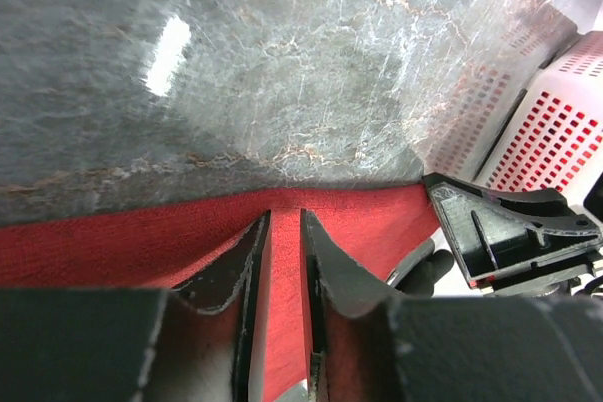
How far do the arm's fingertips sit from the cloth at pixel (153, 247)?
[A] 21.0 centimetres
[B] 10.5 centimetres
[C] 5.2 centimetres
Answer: C
